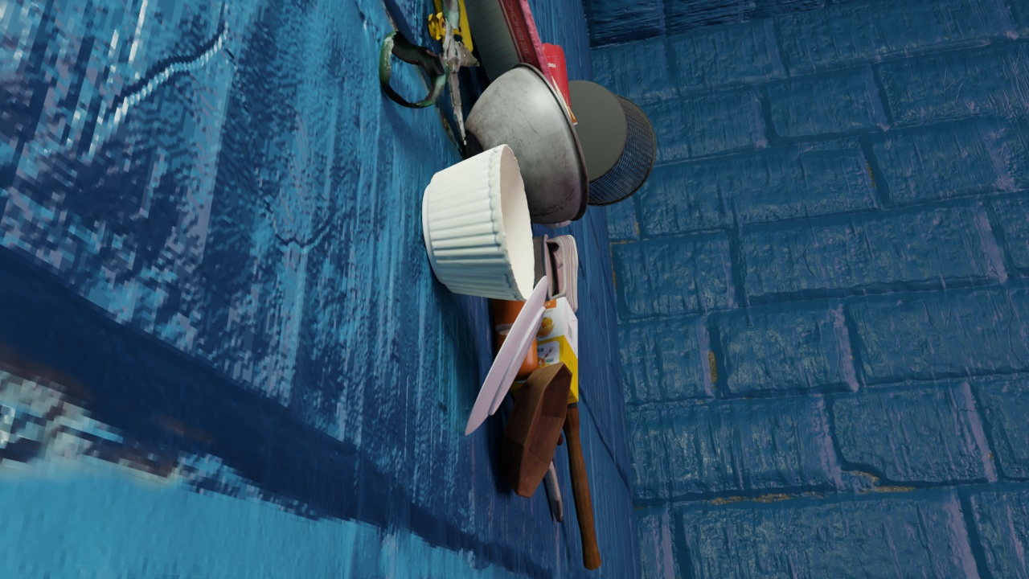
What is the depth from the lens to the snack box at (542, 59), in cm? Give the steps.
Opposite edges: (512, 36), (574, 124)
Actual span across the line of sight ≈ 11.8 cm
Apparent span = √((574 - 512)² + (124 - 36)²) = 108 px
Focal length ≈ 740 px
Depth = focal length × actual span / apparent span = 740 × 11.8 / 108 = 80.9 cm
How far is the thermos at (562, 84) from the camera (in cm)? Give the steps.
Opposite edges: (555, 44), (561, 227)
Actual span across the line of sight ≈ 24.5 cm
Apparent span = √((561 - 555)² + (227 - 44)²) = 183 px
Depth = focal length × actual span / apparent span = 740 × 24.5 / 183 = 99.1 cm
